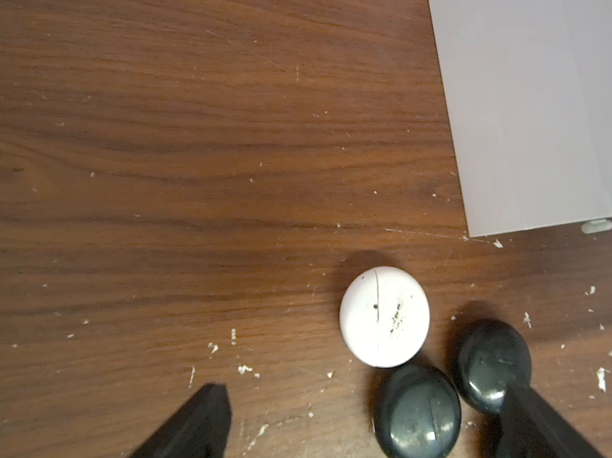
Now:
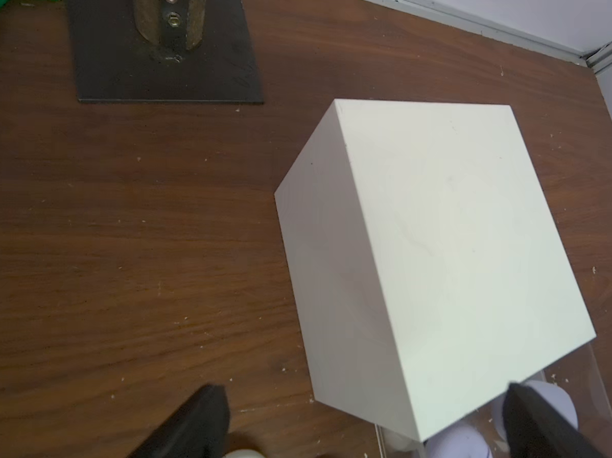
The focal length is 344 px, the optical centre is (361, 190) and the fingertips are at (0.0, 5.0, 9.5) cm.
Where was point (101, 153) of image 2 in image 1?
out of view
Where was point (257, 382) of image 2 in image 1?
[404, 202]
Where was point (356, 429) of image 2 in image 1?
[517, 282]
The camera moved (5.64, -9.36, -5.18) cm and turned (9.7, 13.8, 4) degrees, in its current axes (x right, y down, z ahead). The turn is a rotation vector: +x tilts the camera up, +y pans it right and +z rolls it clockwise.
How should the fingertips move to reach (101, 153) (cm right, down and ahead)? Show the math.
Same point in image 1: out of view, so can't triangulate
Estimated depth ≈ 26.0 cm
Right of the camera = (x - centre x) * depth / focal length = (101 - 361) * 26.0 / 344 = -19.7 cm
Down from the camera = (y - centre y) * depth / focal length = (153 - 190) * 26.0 / 344 = -2.8 cm
Offset = (right, down, depth) - fingertips = (-19.7, -2.8, 26.0) - (0.0, 5.0, 9.5) = (-19.7, -7.8, 16.5) cm
Between the fingers? no
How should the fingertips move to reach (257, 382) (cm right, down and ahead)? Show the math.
Same point in image 1: (404, 202)
Lens distortion: small, but non-square pixels can throw off triangulation
Estimated depth ≈ 26.2 cm
Right of the camera ≈ -7.9 cm
Down from the camera ≈ 13.6 cm
Offset = (right, down, depth) - fingertips = (-7.9, 13.6, 26.2) - (0.0, 5.0, 9.5) = (-7.9, 8.6, 16.7) cm
Between the fingers? no
